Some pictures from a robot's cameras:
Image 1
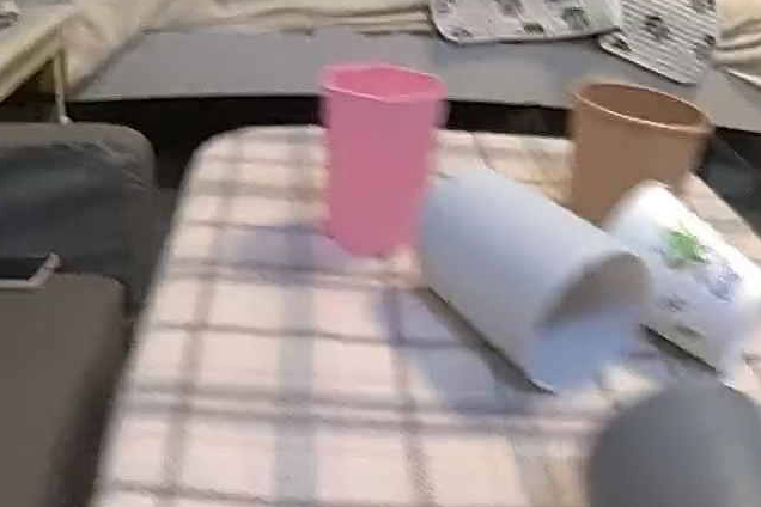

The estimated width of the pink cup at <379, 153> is 5.6 cm.
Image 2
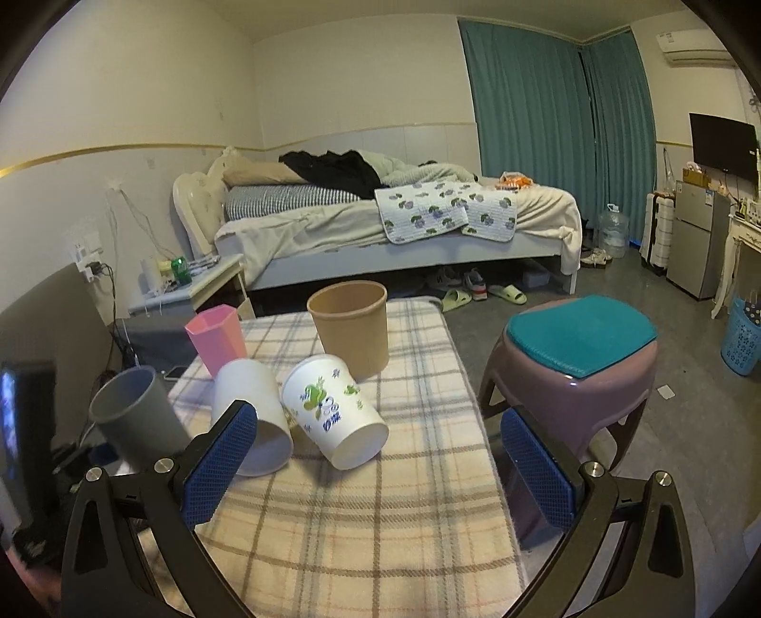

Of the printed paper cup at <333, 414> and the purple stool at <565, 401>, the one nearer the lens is the printed paper cup.
